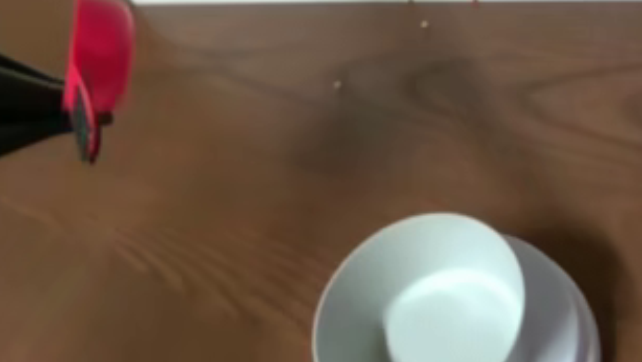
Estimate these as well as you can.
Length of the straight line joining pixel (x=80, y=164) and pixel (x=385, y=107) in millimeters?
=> 414mm.
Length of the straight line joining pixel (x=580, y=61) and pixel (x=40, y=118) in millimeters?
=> 373mm.
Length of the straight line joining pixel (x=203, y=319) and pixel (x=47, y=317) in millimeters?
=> 207mm.
